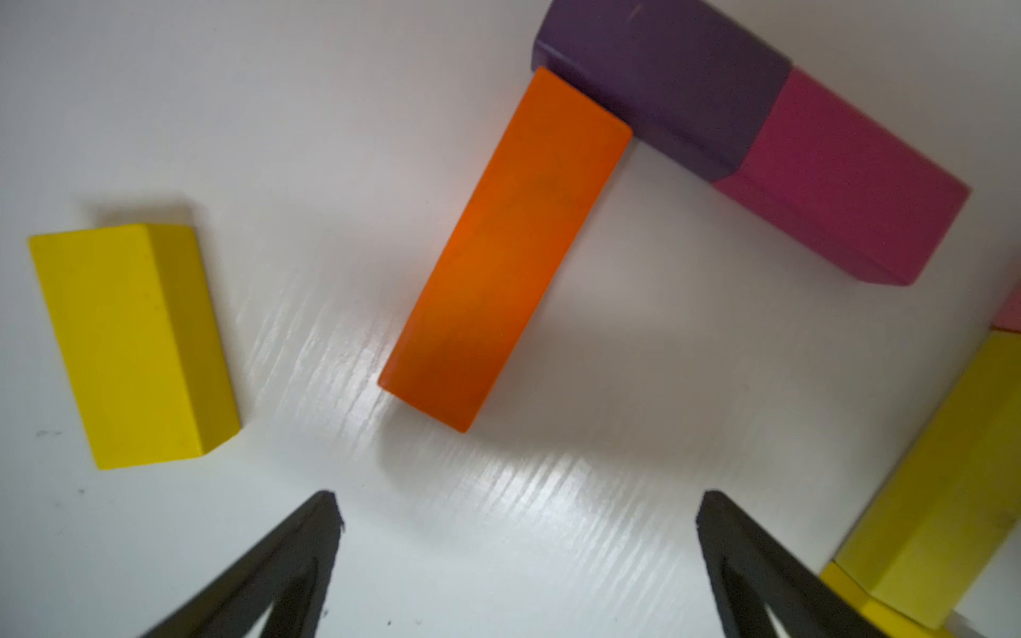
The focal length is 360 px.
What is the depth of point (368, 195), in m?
0.102
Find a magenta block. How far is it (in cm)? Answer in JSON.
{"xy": [839, 177], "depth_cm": 9.6}
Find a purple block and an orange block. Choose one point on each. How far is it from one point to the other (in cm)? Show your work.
Purple block: at (662, 77), depth ≈ 9.0 cm
Orange block: at (505, 249), depth ≈ 9.7 cm
Gap in the image plane ≈ 5.6 cm
Depth gap = 9.7 − 9.0 = 0.7 cm
Straight-line distance = √(gap in the image plane² + depth gap²) = √(5.6² + 0.7²) = 5.6 cm
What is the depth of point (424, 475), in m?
0.117
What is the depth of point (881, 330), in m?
0.117
